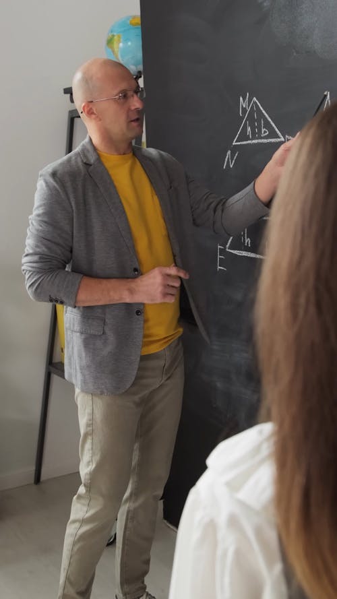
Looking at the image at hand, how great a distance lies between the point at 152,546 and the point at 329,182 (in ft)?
7.67

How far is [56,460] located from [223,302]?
1.52 meters

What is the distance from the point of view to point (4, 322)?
10.6 ft

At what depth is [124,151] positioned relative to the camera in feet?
7.03

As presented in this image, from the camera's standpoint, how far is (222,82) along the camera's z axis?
2248 millimetres

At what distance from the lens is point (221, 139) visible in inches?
90.4

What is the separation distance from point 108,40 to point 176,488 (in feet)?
5.84

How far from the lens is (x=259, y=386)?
2283 mm

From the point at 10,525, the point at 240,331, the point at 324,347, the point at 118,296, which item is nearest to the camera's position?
the point at 324,347

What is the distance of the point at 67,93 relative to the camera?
120 inches

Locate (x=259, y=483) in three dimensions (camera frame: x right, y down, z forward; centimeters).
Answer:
(9, 19, 73)

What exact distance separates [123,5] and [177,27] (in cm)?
111

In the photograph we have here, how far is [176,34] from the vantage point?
7.91 ft

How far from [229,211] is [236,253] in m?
0.23

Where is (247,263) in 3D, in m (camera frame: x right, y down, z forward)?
(0.25, -0.12, 2.28)

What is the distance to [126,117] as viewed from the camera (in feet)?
6.80

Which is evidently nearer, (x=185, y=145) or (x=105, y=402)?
(x=105, y=402)

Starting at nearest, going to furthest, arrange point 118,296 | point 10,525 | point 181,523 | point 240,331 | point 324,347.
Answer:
point 324,347 < point 181,523 < point 118,296 < point 240,331 < point 10,525

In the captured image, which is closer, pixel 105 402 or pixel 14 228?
pixel 105 402

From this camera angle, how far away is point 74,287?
197 centimetres

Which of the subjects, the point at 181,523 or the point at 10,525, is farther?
the point at 10,525

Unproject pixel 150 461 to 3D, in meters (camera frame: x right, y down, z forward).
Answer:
(-0.06, 0.51, 2.23)

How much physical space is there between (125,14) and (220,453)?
3047 mm
